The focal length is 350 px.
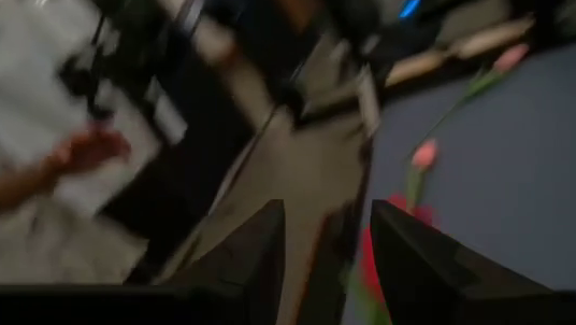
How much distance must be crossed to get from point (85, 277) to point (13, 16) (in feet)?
4.707

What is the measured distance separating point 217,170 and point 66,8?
1.462m

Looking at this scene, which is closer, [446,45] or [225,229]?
[446,45]

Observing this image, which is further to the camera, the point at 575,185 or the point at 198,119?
the point at 198,119

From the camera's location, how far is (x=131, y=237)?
2.202m

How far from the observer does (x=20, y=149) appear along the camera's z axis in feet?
5.860

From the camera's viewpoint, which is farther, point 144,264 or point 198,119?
point 198,119

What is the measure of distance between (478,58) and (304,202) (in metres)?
1.449

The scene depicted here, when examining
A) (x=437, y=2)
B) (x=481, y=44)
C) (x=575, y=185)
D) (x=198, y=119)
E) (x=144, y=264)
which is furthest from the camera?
(x=198, y=119)

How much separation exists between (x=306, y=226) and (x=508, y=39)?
137.2 centimetres

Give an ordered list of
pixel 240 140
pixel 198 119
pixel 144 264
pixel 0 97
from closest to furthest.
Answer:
pixel 0 97 < pixel 144 264 < pixel 198 119 < pixel 240 140

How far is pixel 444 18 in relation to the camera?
3.388 ft

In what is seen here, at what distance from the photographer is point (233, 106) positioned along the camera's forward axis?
10.477 feet

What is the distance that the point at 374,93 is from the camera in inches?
32.36

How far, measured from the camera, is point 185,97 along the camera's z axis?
271.7 centimetres

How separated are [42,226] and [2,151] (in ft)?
1.374

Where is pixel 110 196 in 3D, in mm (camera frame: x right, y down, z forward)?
(-1059, 201, 2108)

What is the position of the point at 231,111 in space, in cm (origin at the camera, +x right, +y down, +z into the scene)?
(-50.5, -45.9, 314.5)

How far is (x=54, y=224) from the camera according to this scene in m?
1.873

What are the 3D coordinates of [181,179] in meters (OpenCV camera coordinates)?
(-0.770, 0.119, 2.548)

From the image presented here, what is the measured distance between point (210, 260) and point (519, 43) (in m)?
0.873

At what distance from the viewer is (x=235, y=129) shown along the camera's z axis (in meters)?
3.136

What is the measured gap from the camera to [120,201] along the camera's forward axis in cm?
217.1
